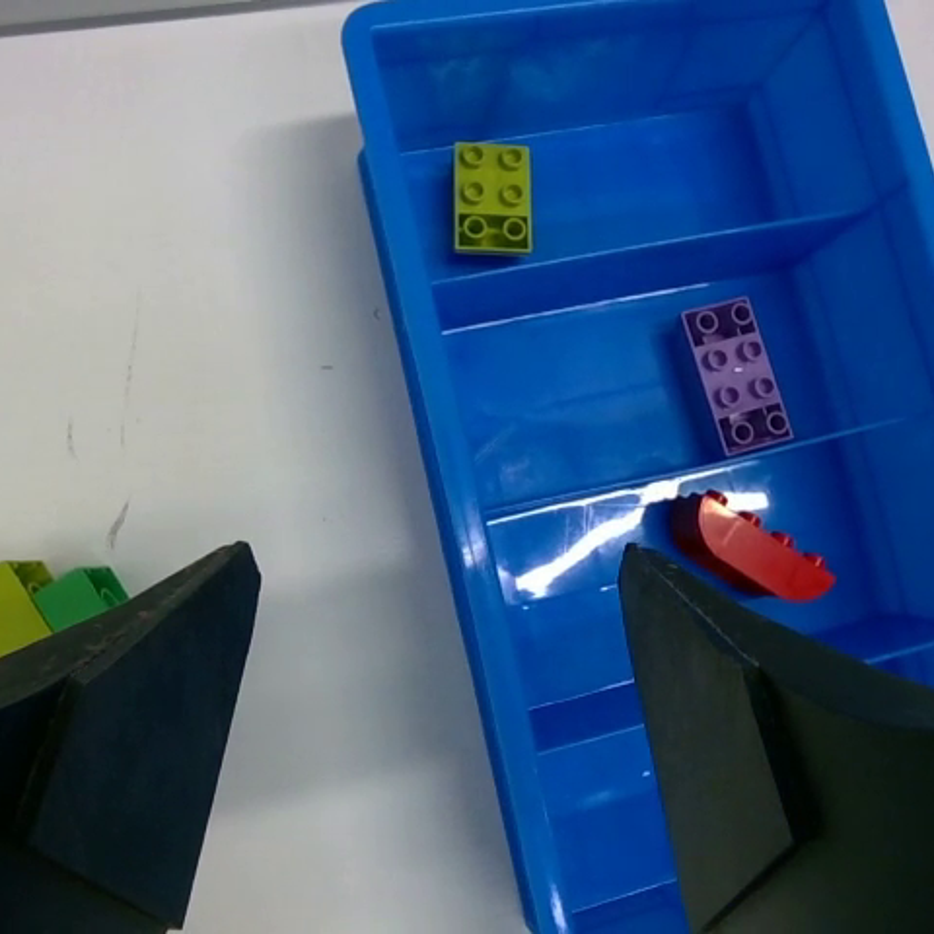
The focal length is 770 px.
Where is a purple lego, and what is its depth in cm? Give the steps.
Position in the image: (728, 349)
Edge pixels: (715, 307), (758, 446)
Span in the image = √((758 − 715)² + (446 − 307)²) = 145 px
Actual span ≈ 6.2 cm
Distance = focal length × actual span / span in the image = 770 × 6.2 / 145 = 32.9 cm
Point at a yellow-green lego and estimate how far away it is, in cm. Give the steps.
Position in the image: (491, 170)
Edge pixels: (493, 144), (493, 251)
Span in the image = 251 − 144 = 107 px
Actual span ≈ 4.4 cm
Distance = focal length × actual span / span in the image = 770 × 4.4 / 107 = 31.7 cm
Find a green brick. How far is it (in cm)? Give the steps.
Position in the image: (88, 592)
Edge pixels: (41, 614), (116, 577)
Span in the image = √((116 − 41)² + (614 − 577)²) = 84 px
Actual span ≈ 2.9 cm
Distance = focal length × actual span / span in the image = 770 × 2.9 / 84 = 26.6 cm
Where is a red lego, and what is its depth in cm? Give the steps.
Position in the image: (728, 543)
Edge pixels: (674, 508), (818, 597)
Span in the image = √((818 − 674)² + (597 − 508)²) = 169 px
Actual span ≈ 6.4 cm
Distance = focal length × actual span / span in the image = 770 × 6.4 / 169 = 29.2 cm
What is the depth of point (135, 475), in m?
0.304
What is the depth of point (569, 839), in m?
0.303
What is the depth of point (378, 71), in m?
0.269
